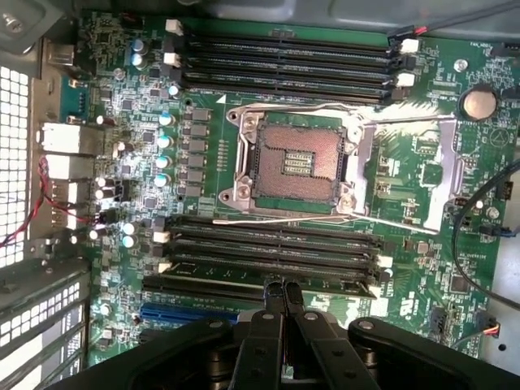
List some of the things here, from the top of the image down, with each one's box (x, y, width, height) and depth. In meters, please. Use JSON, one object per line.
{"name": "green motherboard", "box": [60, 11, 460, 354], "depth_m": 0.223}
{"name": "red wire", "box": [0, 156, 89, 92], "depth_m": 0.201}

